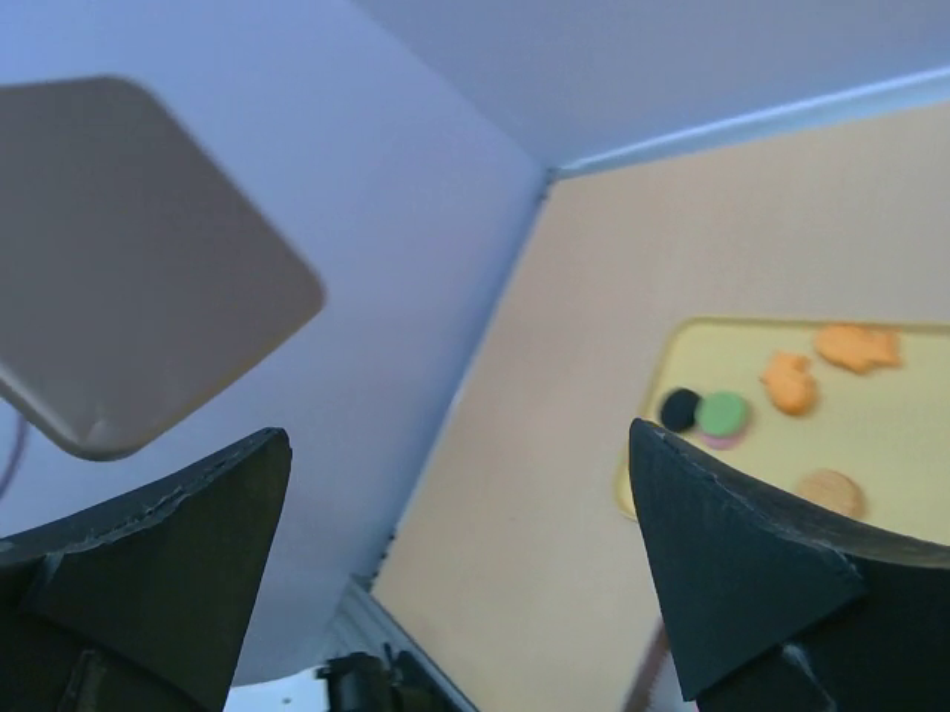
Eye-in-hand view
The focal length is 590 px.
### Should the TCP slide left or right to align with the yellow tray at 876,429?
right

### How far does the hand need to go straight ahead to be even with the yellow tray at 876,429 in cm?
16.3

